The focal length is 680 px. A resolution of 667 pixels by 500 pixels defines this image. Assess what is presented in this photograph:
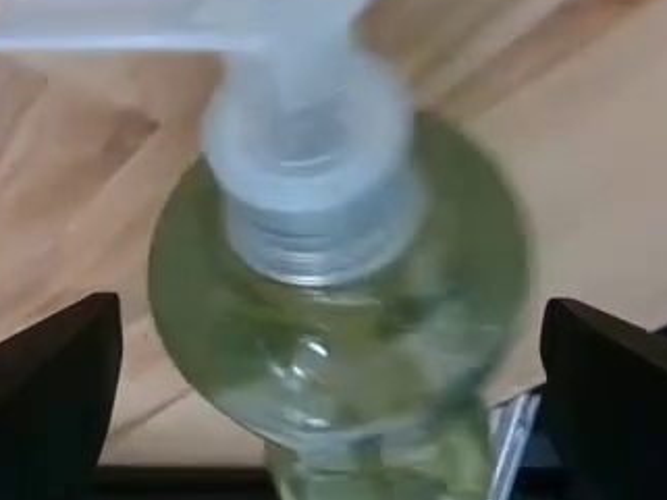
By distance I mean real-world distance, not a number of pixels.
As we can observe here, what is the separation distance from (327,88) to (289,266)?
0.079 feet

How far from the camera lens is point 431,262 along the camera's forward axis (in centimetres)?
9.4

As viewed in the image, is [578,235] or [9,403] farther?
[578,235]

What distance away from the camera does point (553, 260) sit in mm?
235

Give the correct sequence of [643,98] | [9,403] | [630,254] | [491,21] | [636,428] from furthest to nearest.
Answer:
1. [630,254]
2. [643,98]
3. [491,21]
4. [636,428]
5. [9,403]

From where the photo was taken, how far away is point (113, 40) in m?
0.09

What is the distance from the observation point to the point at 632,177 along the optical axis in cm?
20.1

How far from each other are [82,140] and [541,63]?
0.315 feet

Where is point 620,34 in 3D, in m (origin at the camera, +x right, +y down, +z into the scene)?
(0.061, -0.046, 0.145)

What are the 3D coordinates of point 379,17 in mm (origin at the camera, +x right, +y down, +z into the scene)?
(8, -42, 120)

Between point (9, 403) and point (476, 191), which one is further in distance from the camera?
point (476, 191)

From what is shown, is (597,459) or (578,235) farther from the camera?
(578,235)

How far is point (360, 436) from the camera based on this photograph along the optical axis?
0.10 m

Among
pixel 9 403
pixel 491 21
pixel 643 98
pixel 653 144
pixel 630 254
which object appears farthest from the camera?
pixel 630 254

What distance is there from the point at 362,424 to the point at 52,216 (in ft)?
0.27

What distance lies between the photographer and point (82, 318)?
0.09 metres

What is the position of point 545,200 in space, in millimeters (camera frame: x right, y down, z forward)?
(60, -15, 197)

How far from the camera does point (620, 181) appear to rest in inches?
7.93

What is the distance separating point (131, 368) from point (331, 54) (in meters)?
0.16

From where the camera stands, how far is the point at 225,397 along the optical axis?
100 millimetres

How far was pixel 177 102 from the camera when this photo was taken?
122mm

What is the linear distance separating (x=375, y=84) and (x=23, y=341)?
0.05m

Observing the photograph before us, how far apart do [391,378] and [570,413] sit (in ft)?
0.09
